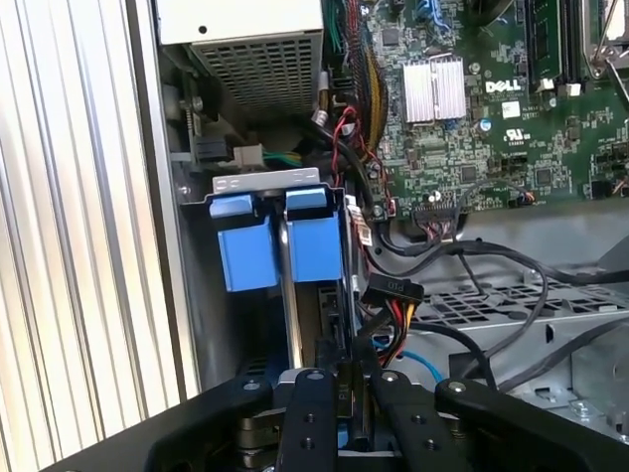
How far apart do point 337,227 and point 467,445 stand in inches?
3.61

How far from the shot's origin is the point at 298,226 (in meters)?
0.164

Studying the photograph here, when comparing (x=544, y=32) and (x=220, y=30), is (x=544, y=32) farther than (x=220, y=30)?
Yes

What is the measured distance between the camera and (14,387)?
33.1 cm

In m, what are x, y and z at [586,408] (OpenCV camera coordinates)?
(0.148, 0.094, 0.209)

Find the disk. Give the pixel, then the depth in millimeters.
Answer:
(315, 249), 164 millimeters

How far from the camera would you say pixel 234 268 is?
0.538 feet

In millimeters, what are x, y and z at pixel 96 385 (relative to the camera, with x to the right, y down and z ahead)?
(-187, 128, 333)

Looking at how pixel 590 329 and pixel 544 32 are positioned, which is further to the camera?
pixel 544 32

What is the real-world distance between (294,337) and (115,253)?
0.219m

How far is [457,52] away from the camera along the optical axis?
29.1cm

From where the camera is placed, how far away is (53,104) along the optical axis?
314 mm

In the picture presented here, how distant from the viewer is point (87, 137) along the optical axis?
12.46 inches

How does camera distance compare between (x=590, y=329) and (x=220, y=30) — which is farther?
(x=590, y=329)

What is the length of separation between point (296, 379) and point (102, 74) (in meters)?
0.308

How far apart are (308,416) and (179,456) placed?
0.030 metres

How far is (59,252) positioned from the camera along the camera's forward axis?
323 mm

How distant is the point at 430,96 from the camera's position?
0.287 m
